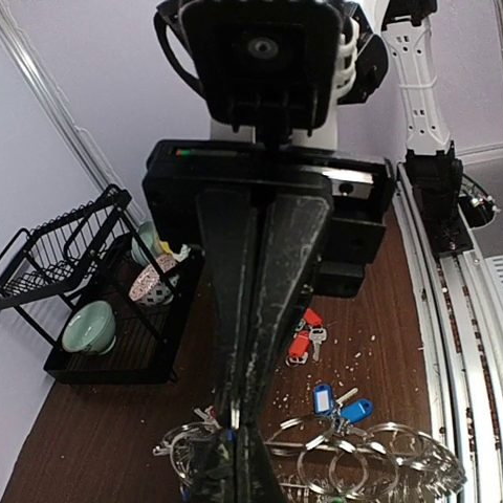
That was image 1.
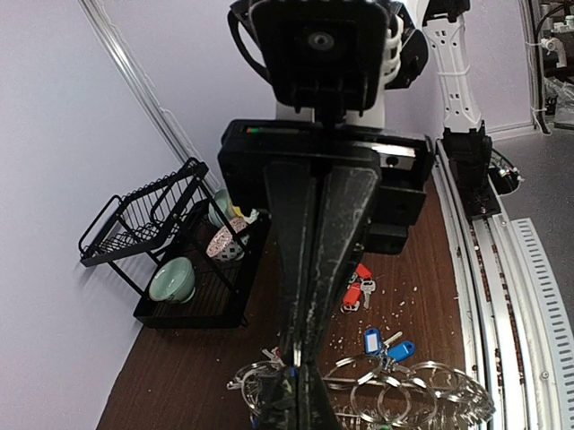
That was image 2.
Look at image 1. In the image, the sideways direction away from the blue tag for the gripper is left.
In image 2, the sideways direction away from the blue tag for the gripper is left.
